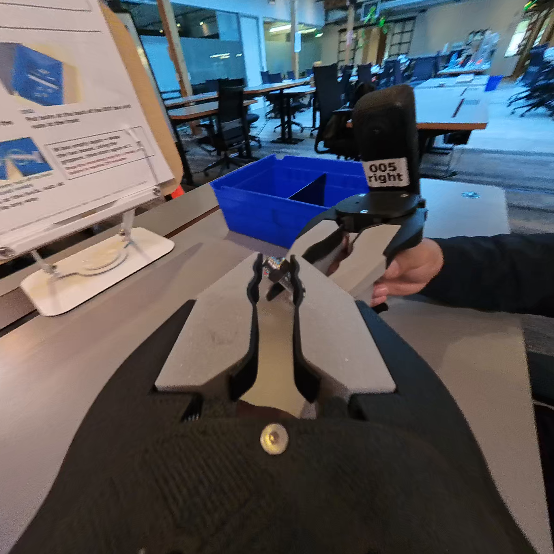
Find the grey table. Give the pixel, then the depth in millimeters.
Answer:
[150, 314], 335 millimeters

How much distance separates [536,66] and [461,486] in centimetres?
742.3

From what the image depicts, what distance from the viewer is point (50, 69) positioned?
26.6 cm

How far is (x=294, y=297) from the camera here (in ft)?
0.367

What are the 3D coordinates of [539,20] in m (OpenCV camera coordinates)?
(5.503, -5.377, 4.869)

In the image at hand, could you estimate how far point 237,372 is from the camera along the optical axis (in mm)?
68

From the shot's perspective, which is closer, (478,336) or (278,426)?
(278,426)

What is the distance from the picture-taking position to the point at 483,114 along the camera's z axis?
4.511 ft

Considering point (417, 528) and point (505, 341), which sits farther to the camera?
point (505, 341)

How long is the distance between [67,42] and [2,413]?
0.421 meters

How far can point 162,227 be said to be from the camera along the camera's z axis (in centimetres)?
53.9

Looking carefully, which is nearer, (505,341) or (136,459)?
(136,459)

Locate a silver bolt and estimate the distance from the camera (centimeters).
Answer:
(274, 267), 14.3 centimeters

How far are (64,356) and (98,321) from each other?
0.184 feet

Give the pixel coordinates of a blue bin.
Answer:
(269, 207)

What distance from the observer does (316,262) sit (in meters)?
0.204

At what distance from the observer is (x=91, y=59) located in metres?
0.291

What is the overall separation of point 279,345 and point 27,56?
0.423 metres

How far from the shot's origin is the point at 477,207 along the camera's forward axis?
0.498 metres

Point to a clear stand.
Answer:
[75,125]

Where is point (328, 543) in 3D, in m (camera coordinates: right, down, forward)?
(0.008, 0.043, 0.037)
